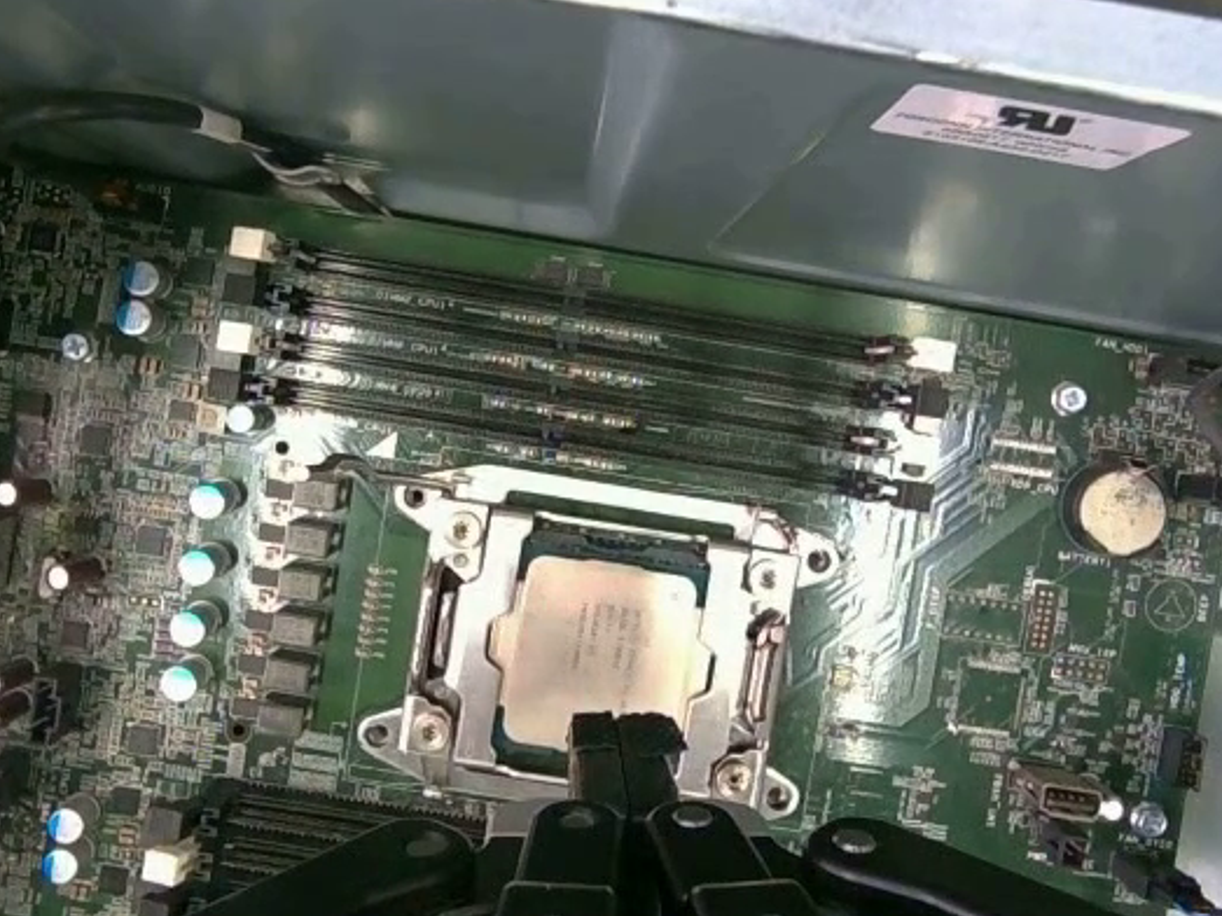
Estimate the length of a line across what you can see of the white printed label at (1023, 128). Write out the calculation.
Real size ≈ 3.0 cm
Endpoints: (894, 106), (1154, 151)
Size in the image = sqrt((1154 - 894)^2 + (151 - 106)^2) = 264 px
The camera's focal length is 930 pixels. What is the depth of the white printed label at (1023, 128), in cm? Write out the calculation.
Depth = focal length * real size / size in the image = 930 * 3.0 / 264 = 10.6 cm
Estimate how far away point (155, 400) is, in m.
0.21
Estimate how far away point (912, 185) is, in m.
0.13
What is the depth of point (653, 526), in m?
0.21
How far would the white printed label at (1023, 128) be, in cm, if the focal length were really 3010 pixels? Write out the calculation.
Depth = focal length * real size / size in the image = 3010 * 3.0 / 264 = 34.2 cm
